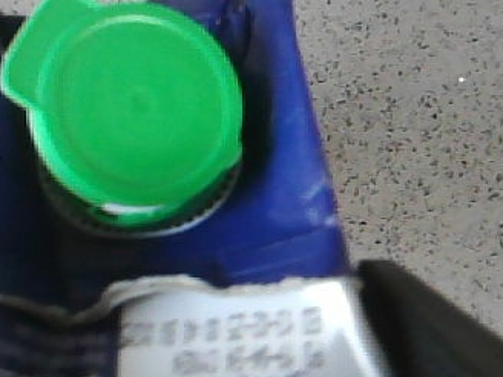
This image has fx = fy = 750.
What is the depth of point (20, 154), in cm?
11.0
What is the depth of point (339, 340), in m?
0.10
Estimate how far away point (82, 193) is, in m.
0.11
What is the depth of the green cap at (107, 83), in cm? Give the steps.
True span ≈ 3.8 cm
Edge pixels: (32, 12), (221, 192)
Span in the image = sqrt((221 - 32)^2 + (192 - 12)^2) = 261 px
Distance = focal length * true span / span in the image = 750 * 3.8 / 261 = 10.9 cm
